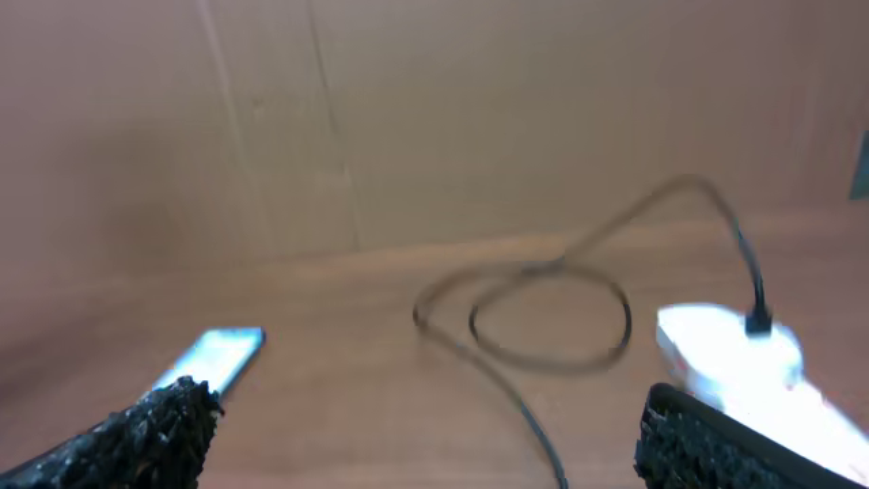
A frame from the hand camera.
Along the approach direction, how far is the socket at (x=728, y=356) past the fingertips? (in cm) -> roughly 15.1 centimeters
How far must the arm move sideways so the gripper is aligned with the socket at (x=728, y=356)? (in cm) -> right: 18.6 centimeters
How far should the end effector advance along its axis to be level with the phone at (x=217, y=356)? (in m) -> roughly 0.285 meters
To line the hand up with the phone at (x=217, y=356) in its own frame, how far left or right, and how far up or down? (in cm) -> left: 21.9 centimeters, down: 22.0 centimeters
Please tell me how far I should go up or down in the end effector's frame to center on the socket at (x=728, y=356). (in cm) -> down: 10.8 centimeters
